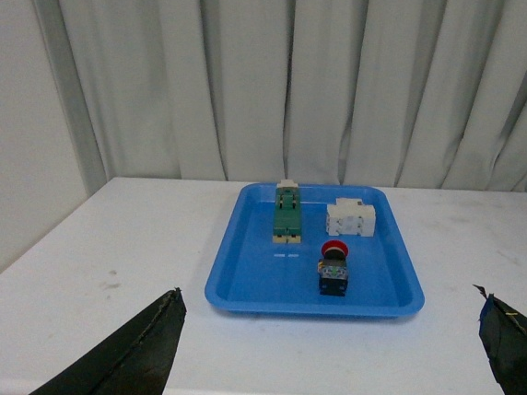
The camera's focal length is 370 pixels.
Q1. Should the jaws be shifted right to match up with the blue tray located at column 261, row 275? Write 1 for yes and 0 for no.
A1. 0

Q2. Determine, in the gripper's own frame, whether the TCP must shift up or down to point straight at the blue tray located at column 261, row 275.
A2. down

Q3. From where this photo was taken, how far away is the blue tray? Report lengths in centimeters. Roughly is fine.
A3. 51

